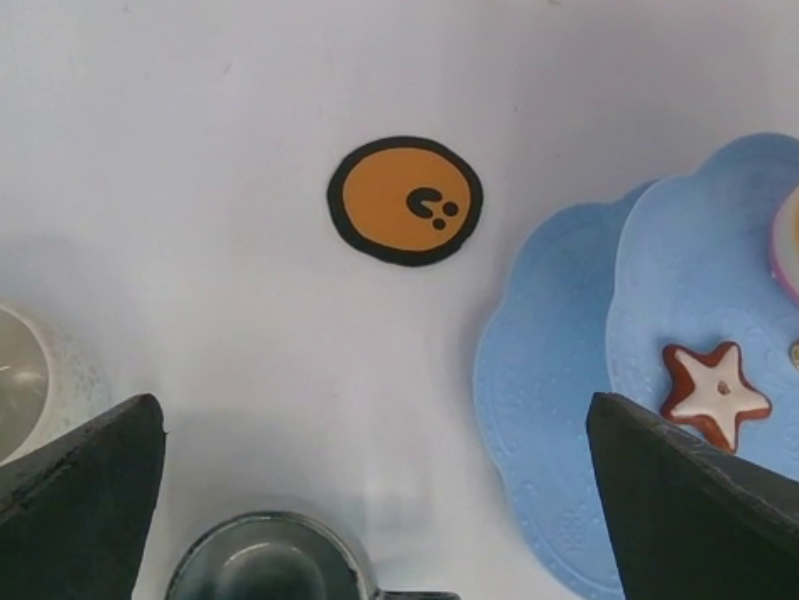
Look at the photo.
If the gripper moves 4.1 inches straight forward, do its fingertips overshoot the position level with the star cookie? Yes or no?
yes

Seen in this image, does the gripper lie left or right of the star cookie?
left

